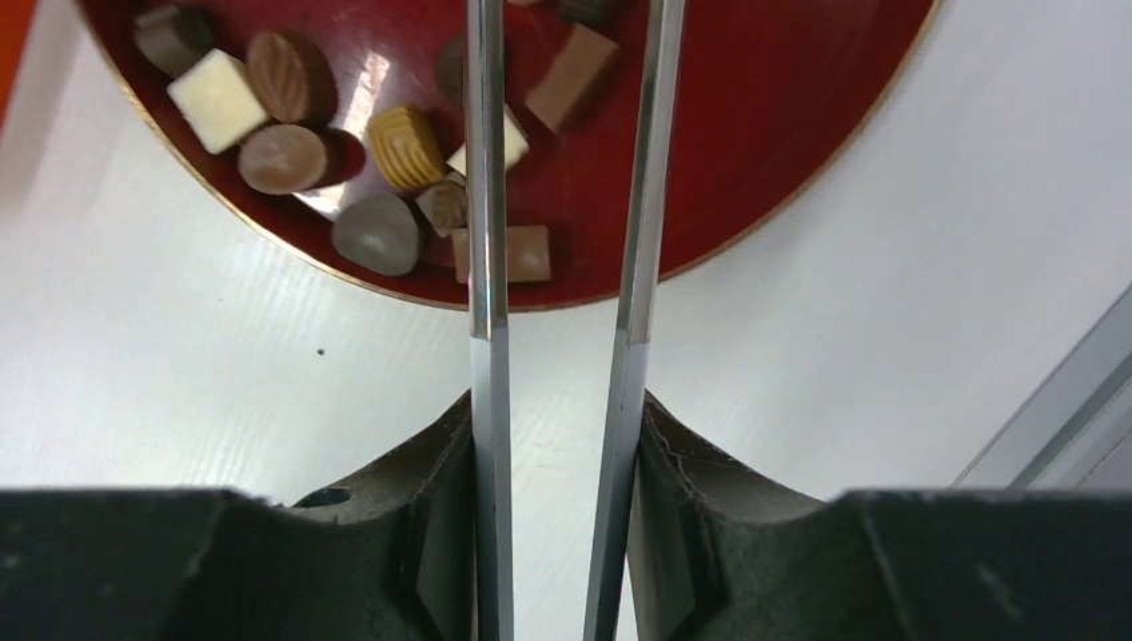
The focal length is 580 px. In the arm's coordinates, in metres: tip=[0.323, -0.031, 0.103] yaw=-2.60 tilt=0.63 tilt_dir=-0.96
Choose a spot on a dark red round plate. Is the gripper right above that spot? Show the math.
Dark red round plate: at (801, 107)
Where the gripper would land: (570, 304)
Gap right in the image ≈ 0.085 m
Gap up in the image ≈ 0.077 m
Image right, in the arm's axes = (cos(yaw), sin(yaw)) = (cos(-2.60), sin(-2.60)) = (-0.857, -0.516)
Image up, in the arm's axes = (-sin(yaw), cos(yaw)) = (0.516, -0.857)
Move = gap right × image right + gap up × image up = 0.085 × (-0.857, -0.516) + 0.077 × (0.516, -0.857) = (-0.033, -0.110) m
Goal = tip + move = (0.323, -0.031) + (-0.033, -0.110) = (0.290, -0.141) m
Distance to move = √((-0.033)² + (-0.110)²) = 0.115 m
Lined up (within 0.02 m)? 0.115 ≥ 0.02, so no
